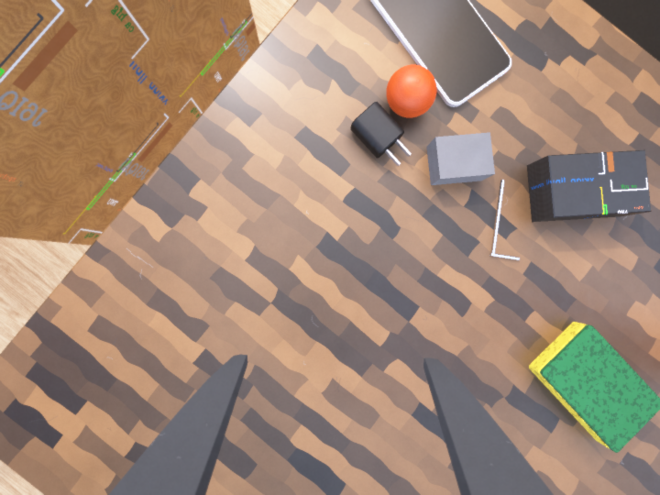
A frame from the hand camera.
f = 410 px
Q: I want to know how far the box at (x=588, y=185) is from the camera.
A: Roughly 342 millimeters.
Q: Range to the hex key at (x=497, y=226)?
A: Roughly 371 millimeters.
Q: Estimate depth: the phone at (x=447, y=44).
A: Roughly 372 millimeters.
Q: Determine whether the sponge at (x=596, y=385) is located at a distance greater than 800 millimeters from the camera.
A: No.
